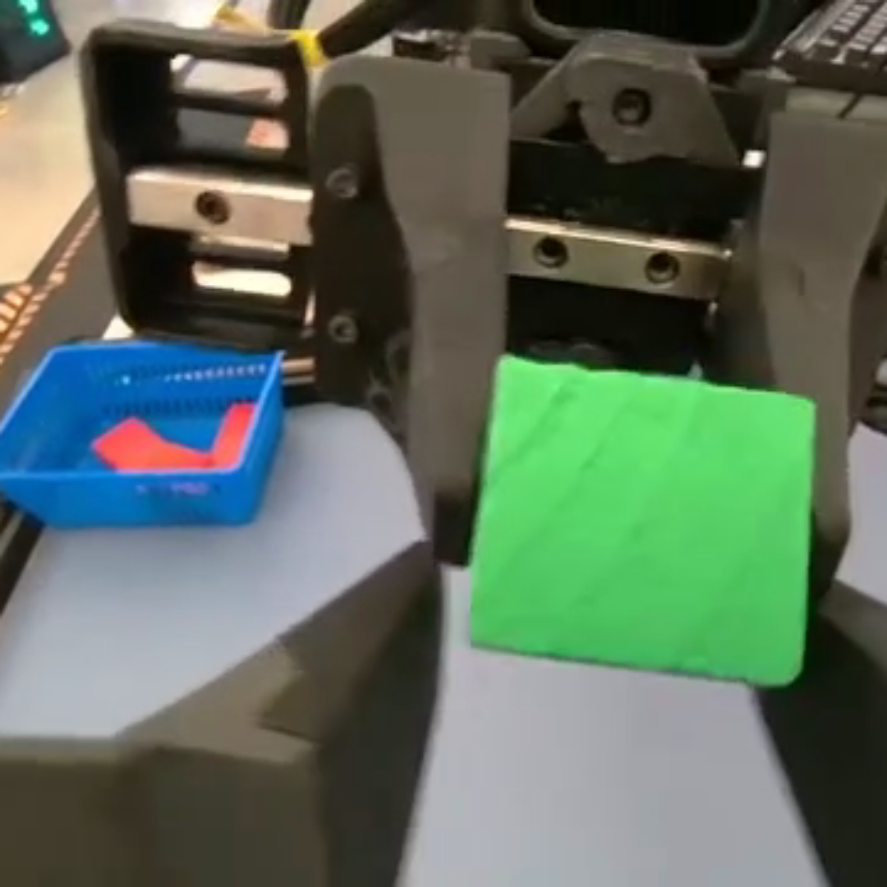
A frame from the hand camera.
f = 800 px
<question>With col = 1 - int(2 * x / width), which index would the basket at (102, 383) get, column 1 or column 0?</question>
<answer>column 1</answer>
<question>If you stood in front of the camera facing into its lens, which hand would be on the side of the basket at (102, 383): right or left?</question>
<answer>right</answer>
<question>Would a gripper entering from the right border of the photo reach the green square block at (644, 506) sooner than one entering from the left border?</question>
<answer>yes</answer>
